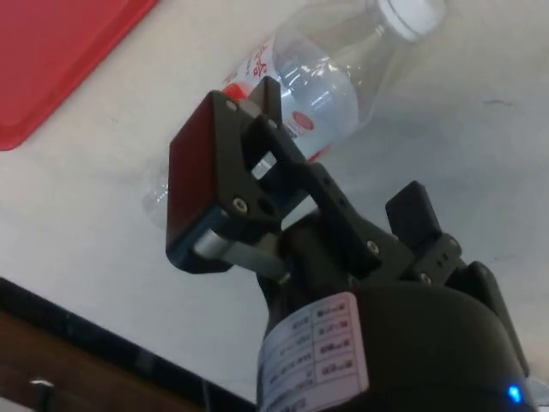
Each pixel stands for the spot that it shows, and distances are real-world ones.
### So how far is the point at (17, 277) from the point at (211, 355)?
Roughly 0.244 m

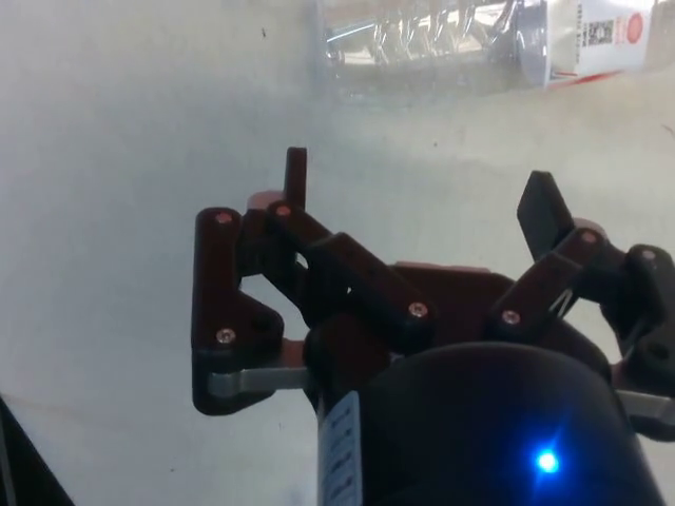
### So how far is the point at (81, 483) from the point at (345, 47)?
Roughly 0.514 m

